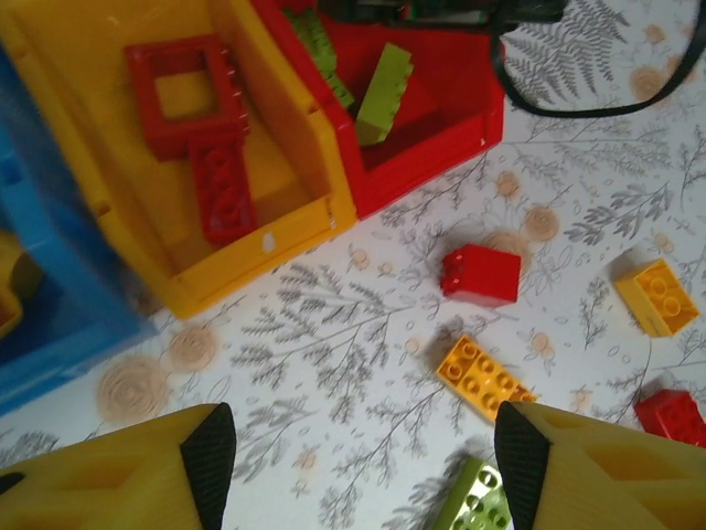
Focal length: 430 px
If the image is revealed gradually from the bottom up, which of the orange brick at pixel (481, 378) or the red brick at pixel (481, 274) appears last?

The red brick

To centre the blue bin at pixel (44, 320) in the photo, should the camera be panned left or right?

Left

